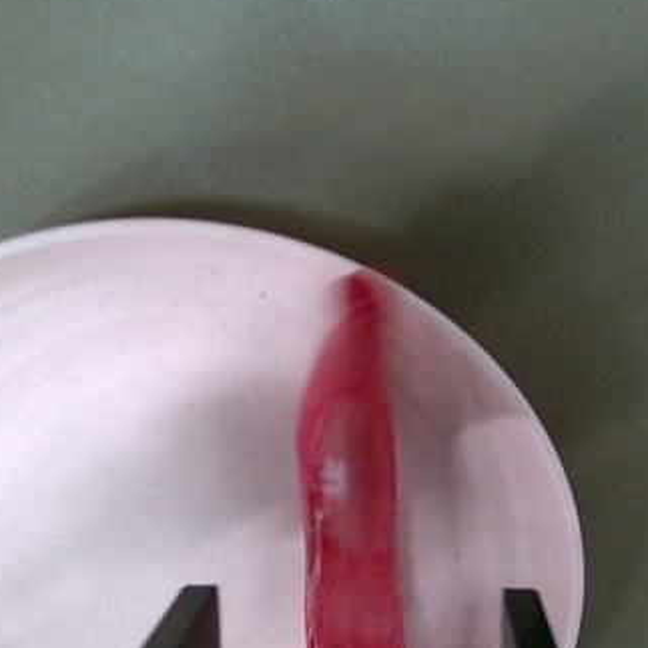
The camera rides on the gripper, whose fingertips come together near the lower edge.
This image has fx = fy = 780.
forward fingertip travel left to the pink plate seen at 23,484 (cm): 3.4
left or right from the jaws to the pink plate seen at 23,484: left
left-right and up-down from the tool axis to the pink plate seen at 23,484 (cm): 8.8 to the left; 2.0 up
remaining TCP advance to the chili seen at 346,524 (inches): 0.6
